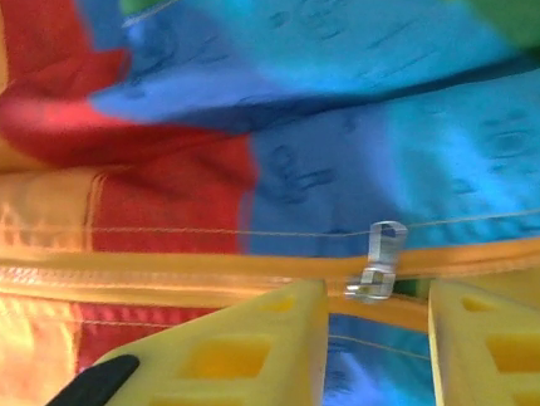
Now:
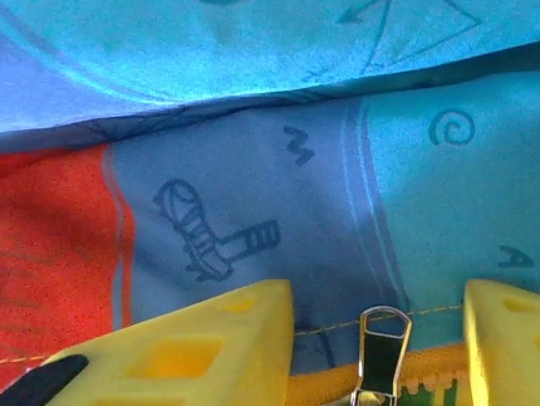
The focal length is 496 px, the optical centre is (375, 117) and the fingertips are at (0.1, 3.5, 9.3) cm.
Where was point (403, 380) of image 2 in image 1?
[401, 268]
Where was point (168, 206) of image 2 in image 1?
[276, 159]
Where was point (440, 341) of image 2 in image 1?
[426, 245]
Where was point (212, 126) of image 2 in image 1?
[309, 120]
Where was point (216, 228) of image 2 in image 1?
[300, 171]
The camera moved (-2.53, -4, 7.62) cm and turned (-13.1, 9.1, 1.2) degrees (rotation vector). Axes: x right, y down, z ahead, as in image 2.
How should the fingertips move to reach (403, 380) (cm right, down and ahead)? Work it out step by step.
Same point in image 1: (401, 268)
Lens distortion: small
With the camera's turn undone = (401, 268) rotated by (13.1, -9.1, -1.2) degrees = (324, 151)
Shift in y = 151 - 380 = -229 px
Pixels from centre = 151 - 117 = 34 px
Depth = (focal length * move down - pixels from centre * move ahead) / shift = (496 * (-4) - 34 * 7.62) / (-229) = (-1984 - 259.08) / (-229) = -2243.08 / (-229) = 9.8 cm
Right of the camera = (x - centre x) * depth / focal length = (403 - 375) * 9.8 / 496 = 0.6 cm
Down from the camera = (y - centre y) * depth / focal length = (380 - 117) * 9.8 / 496 = 5.2 cm
From the fingertips = (right, down, depth) - fingertips = (0.6, 5.2, 9.8) - (0.1, 3.5, 9.3) = (0.5, 1.7, 0.5) cm
Between the fingers? maybe
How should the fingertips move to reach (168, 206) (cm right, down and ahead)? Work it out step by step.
Same point in image 1: (276, 159)
Lens distortion: small
With the camera's turn undone = (276, 159) rotated by (13.1, -9.1, -1.2) degrees = (189, 47)
Shift in y = 47 - 206 = -159 px
Pixels from centre = 47 - 117 = -70 px
Depth = (focal length * move down - pixels from centre * move ahead) / shift = (496 * (-4) - (-70) * 7.62) / (-159) = (-1984 - (-533.4)) / (-159) = -1450.6 / (-159) = 9.1 cm
Right of the camera = (x - centre x) * depth / focal length = (168 - 375) * 9.1 / 496 = -3.8 cm
Down from the camera = (y - centre y) * depth / focal length = (206 - 117) * 9.1 / 496 = 1.6 cm
From the fingertips = (right, down, depth) - fingertips = (-3.8, 1.6, 9.1) - (0.1, 3.5, 9.3) = (-3.9, -1.9, -0.2) cm
Between the fingers? maybe
